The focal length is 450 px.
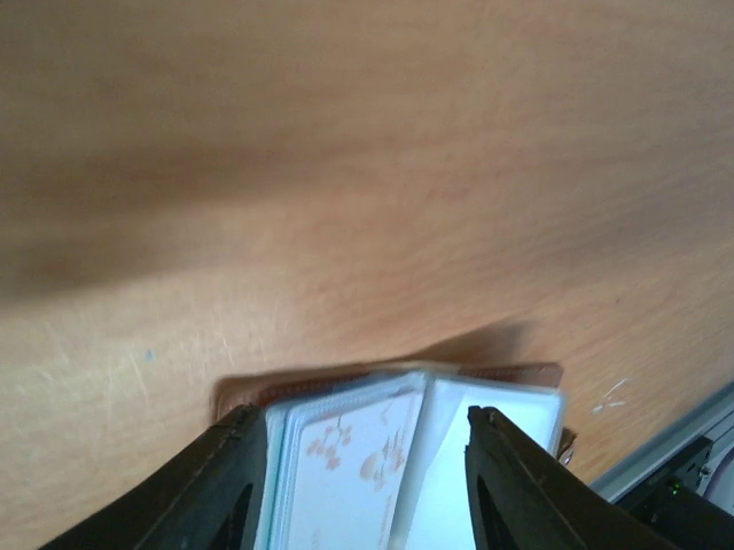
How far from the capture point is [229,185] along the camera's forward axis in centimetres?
12.5

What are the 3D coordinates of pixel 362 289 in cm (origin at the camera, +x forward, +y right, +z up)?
(16.1, 0.0, -0.6)

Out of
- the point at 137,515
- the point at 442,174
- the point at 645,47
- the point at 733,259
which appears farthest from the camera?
the point at 733,259

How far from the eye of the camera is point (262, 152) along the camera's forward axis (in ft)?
0.416

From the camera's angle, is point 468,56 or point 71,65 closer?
point 71,65

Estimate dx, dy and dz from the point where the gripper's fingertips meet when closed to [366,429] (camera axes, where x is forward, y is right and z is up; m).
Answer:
(0.071, 0.000, -0.025)

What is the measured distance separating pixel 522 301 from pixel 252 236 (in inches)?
5.50

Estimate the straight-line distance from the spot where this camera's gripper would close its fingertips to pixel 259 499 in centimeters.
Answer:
2.5

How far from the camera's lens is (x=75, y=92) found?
0.100 meters

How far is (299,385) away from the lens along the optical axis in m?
0.159

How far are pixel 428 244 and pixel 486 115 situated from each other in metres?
0.053

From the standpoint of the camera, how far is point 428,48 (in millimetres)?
145

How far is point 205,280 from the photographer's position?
0.129m

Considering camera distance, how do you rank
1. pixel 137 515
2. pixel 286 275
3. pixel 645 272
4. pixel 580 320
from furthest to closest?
pixel 645 272 → pixel 580 320 → pixel 286 275 → pixel 137 515

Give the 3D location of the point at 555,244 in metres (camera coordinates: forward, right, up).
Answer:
(0.216, 0.093, 0.013)

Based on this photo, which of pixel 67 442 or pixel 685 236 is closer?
pixel 67 442

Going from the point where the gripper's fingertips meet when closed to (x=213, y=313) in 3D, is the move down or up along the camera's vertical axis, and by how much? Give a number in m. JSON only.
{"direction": "up", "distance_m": 0.021}

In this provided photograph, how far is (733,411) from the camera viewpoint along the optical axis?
19.14 inches

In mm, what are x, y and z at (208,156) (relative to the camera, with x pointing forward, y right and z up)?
(119, -41, 31)

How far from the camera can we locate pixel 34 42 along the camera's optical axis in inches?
3.70

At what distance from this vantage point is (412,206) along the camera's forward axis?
0.162 m

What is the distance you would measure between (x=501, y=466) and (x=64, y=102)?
0.116 m

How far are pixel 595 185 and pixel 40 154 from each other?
0.222 m

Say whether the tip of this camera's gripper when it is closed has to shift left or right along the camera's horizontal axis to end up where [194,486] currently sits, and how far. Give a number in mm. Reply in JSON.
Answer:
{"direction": "left", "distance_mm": 24}

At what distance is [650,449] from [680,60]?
0.325 m

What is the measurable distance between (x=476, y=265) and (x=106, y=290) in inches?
5.39

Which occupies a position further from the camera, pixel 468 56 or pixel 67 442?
pixel 468 56
